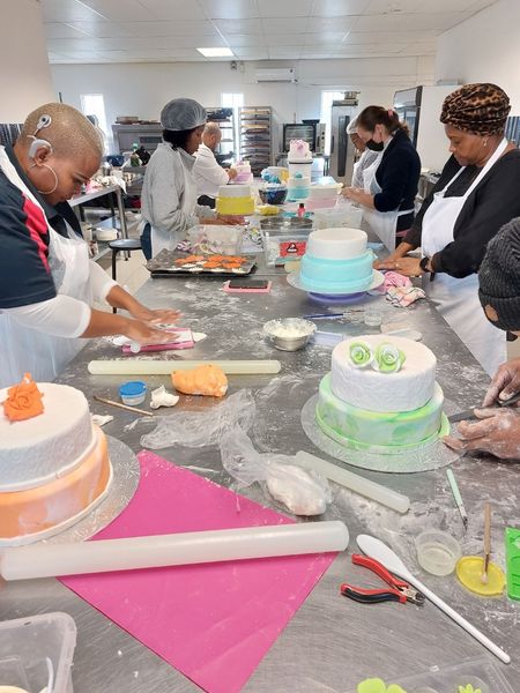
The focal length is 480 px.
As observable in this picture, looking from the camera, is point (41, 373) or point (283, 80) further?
point (283, 80)

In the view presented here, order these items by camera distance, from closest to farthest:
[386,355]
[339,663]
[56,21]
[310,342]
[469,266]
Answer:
[339,663] < [386,355] < [310,342] < [469,266] < [56,21]

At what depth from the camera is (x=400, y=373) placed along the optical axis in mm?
1049

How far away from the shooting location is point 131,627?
28.9 inches

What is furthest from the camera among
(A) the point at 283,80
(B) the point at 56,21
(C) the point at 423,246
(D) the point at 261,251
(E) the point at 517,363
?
(A) the point at 283,80

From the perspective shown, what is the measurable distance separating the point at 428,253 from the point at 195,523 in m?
1.95

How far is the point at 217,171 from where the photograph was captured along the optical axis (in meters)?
4.24

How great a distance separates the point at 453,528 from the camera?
90 centimetres

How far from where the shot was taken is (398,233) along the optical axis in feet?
12.1

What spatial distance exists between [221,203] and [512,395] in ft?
9.51

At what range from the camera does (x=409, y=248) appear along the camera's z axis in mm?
2646

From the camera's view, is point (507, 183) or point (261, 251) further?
point (261, 251)

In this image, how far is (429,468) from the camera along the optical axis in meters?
1.05

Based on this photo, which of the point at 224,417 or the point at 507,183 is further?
the point at 507,183

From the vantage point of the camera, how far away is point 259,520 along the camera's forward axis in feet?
3.02

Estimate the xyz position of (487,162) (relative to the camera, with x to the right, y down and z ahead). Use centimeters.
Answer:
(97, -79, 206)

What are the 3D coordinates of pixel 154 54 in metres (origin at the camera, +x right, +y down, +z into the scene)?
(-2.11, -5.83, 9.68)

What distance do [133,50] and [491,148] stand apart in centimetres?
901

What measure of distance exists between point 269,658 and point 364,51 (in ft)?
37.2

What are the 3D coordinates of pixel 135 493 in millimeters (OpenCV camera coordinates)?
(-253, 300, 985)

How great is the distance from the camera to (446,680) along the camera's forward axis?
0.63 m

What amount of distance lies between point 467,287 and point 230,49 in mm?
8913

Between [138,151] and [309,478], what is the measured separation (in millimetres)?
9163
